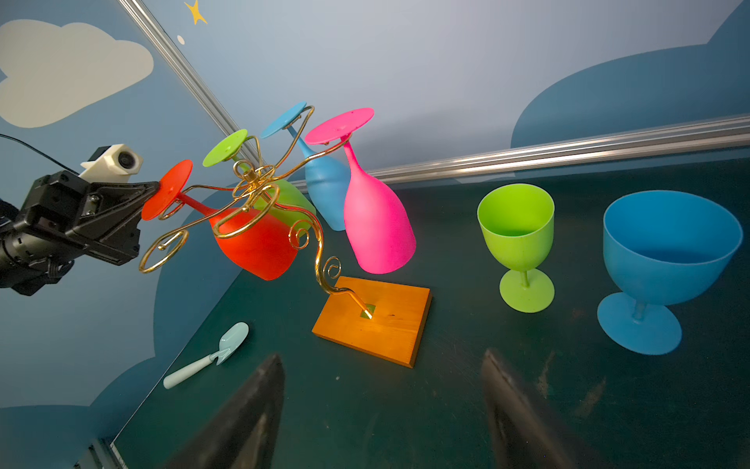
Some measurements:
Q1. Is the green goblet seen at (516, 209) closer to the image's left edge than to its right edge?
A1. no

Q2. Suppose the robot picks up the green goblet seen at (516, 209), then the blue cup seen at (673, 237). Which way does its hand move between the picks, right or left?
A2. right

